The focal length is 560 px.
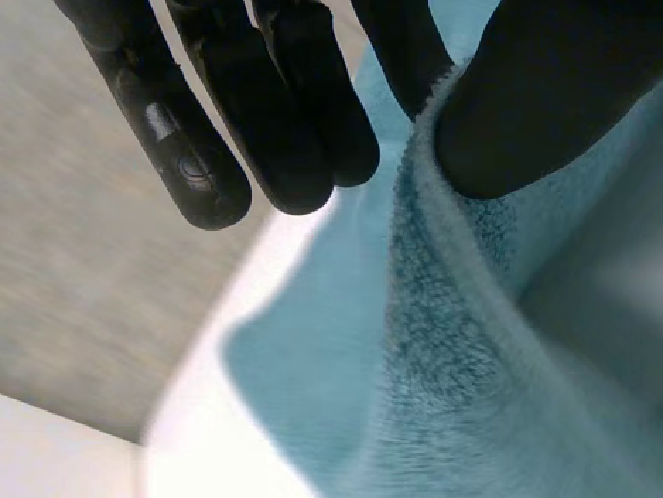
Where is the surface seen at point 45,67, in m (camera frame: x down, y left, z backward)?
(-0.185, 0.290, -0.567)

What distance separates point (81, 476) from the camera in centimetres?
54.2

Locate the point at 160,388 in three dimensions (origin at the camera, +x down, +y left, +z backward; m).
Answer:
(0.163, 0.199, -0.668)

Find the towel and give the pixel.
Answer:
(472, 372)

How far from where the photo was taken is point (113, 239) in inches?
24.44

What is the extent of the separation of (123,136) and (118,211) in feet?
0.27

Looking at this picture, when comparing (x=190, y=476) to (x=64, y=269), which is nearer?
(x=190, y=476)

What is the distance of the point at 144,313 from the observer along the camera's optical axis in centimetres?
64.7

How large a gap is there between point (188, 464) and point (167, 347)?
191 millimetres

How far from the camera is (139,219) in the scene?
626mm

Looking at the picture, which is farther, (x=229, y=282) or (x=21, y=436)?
(x=229, y=282)

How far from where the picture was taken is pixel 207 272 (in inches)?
26.02

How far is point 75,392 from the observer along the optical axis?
0.64 metres

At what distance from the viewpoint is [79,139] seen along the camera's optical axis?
0.59 meters

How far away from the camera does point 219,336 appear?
610 mm

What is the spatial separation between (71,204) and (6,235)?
0.07m

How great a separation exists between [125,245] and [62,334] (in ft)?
0.38
